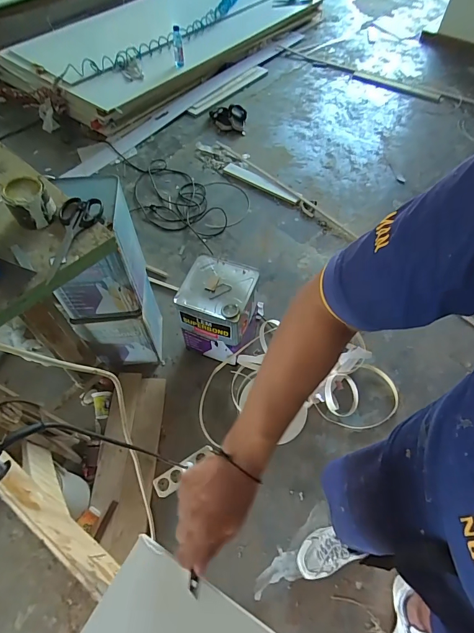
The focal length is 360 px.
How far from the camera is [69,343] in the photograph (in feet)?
3.69

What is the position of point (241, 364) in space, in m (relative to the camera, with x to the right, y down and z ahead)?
(0.017, 0.185, 1.389)

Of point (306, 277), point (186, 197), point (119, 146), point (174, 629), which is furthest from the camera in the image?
point (119, 146)

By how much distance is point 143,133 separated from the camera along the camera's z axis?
2258 millimetres

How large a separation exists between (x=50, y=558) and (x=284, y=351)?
14.35 inches

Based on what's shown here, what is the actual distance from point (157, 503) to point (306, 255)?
4.037 ft

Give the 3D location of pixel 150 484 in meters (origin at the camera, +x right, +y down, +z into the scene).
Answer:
(-0.276, 0.535, 1.136)

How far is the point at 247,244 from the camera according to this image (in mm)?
1767

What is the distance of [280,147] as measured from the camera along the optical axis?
7.095ft

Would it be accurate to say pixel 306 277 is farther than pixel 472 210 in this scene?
Yes

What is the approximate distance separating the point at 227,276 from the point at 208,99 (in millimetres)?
1735

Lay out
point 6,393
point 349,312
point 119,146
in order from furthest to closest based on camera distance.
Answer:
point 119,146 → point 6,393 → point 349,312

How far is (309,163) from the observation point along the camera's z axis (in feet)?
6.94

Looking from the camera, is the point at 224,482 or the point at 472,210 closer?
the point at 472,210

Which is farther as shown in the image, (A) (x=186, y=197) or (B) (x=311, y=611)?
(A) (x=186, y=197)

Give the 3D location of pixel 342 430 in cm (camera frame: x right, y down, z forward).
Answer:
(38.1, 41.4, 130.7)

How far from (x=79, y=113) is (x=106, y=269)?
1.86 metres

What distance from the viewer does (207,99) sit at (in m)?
2.39

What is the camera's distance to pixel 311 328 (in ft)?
1.30

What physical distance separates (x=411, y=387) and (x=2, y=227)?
139.4cm

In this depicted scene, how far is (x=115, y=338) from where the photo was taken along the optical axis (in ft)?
4.05

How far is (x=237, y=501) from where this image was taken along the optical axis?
396 millimetres

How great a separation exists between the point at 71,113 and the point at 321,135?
5.291 feet
